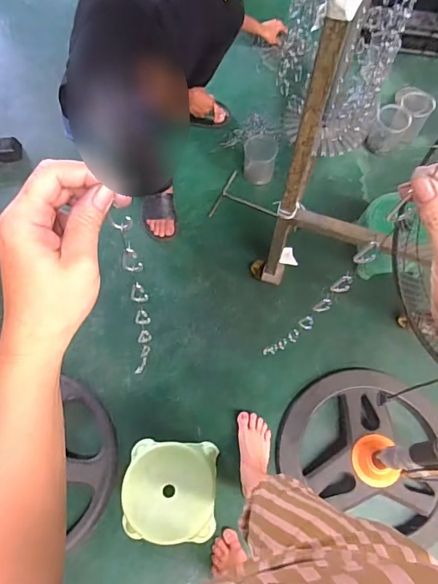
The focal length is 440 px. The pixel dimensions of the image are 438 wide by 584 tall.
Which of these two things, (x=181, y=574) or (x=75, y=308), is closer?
(x=75, y=308)

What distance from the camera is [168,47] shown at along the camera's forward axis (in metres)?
1.113

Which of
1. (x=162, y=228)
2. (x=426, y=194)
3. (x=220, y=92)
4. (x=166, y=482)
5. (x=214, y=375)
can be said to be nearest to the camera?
(x=426, y=194)

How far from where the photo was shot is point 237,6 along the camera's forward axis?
1130mm

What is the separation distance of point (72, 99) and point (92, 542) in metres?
1.158

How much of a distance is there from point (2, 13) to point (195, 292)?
4.680 feet

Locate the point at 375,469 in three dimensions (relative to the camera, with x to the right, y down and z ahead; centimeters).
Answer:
(38.3, 43.5, 109.0)

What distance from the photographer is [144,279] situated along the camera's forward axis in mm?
1380

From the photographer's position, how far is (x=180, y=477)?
1045 mm

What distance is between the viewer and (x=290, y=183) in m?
0.843

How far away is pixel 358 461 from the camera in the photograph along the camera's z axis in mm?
1112

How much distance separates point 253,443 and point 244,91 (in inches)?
48.14

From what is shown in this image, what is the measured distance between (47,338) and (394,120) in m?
1.468

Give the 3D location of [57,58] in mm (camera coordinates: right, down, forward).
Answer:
(-584, -845, 1608)

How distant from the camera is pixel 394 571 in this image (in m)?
0.254

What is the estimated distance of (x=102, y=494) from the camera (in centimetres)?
112.9

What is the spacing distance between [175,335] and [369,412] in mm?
579

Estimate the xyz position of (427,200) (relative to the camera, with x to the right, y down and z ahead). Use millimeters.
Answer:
(126, -55, 269)

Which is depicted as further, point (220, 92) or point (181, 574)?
point (220, 92)

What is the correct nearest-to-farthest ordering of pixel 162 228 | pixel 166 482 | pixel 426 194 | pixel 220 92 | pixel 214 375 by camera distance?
1. pixel 426 194
2. pixel 166 482
3. pixel 214 375
4. pixel 162 228
5. pixel 220 92

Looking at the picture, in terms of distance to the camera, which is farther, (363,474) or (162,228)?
(162,228)

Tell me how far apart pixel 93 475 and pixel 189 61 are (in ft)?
3.545

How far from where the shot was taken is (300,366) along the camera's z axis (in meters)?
1.290
